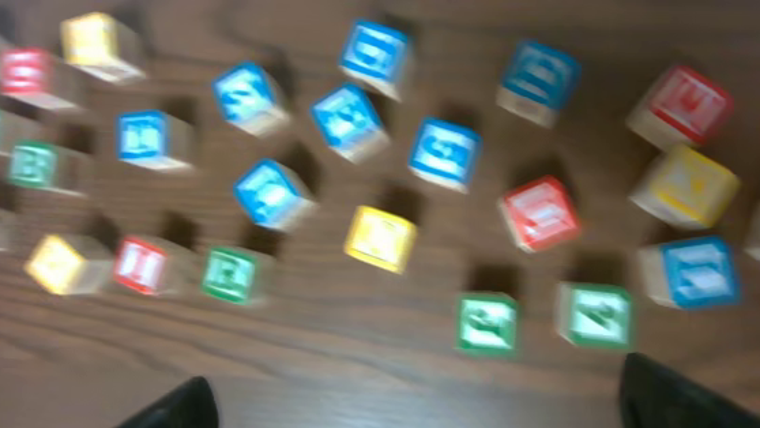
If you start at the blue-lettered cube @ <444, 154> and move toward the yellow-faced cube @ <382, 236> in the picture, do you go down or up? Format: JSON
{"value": "down"}
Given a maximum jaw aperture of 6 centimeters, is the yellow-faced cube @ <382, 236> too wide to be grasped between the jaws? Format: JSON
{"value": false}
